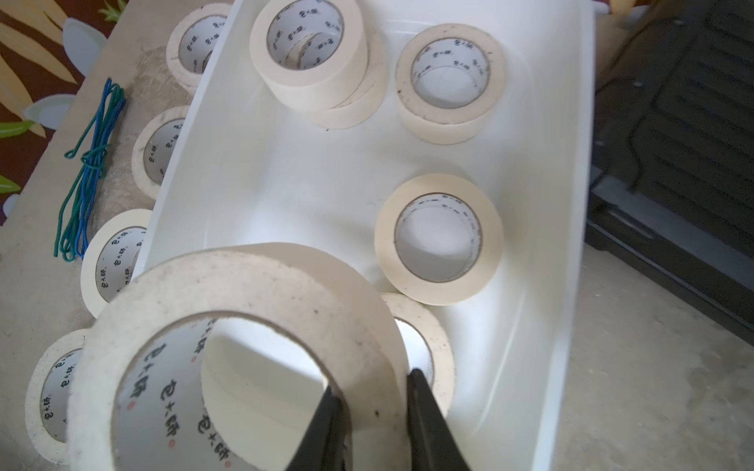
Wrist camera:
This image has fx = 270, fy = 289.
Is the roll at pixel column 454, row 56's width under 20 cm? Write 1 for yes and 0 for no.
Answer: 1
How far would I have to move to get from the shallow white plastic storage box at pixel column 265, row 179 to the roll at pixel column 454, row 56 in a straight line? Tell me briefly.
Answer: Around 25.7 cm, point to point.
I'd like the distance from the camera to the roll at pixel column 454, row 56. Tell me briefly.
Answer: It's about 30.3 cm away.
